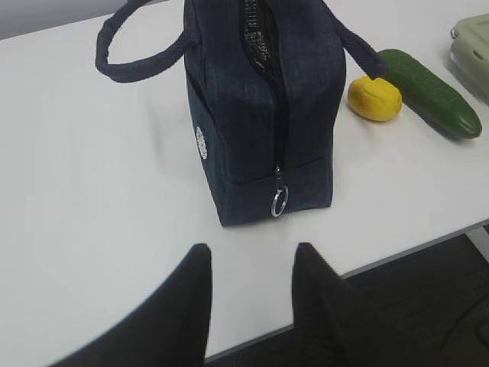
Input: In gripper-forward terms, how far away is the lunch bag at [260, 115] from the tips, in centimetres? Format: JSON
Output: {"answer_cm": 15.2}
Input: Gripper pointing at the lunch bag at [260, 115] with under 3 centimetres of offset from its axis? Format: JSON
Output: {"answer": true}
